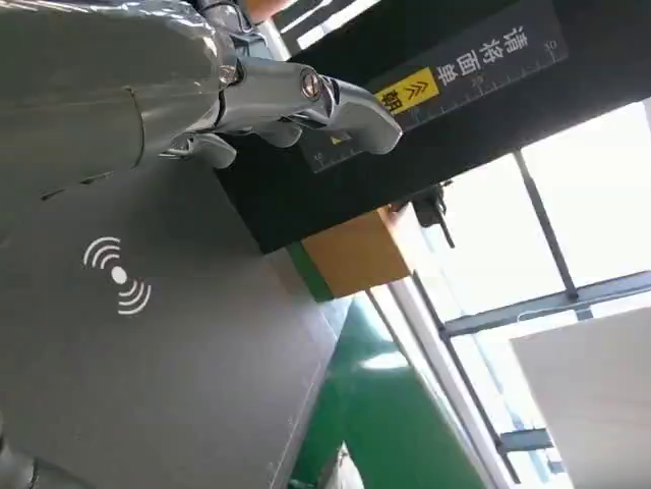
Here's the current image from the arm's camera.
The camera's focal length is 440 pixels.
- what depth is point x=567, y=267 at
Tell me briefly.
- Depth: 2.27 m.
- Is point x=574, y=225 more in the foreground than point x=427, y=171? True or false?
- False
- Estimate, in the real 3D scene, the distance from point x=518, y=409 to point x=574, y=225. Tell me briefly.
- Somewhere around 1.11 m.
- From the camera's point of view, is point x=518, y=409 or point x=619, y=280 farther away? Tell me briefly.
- Point x=518, y=409.
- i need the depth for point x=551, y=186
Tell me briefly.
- The camera is 2.17 m from point x=551, y=186.
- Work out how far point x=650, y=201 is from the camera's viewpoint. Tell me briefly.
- Its depth is about 2.05 m.
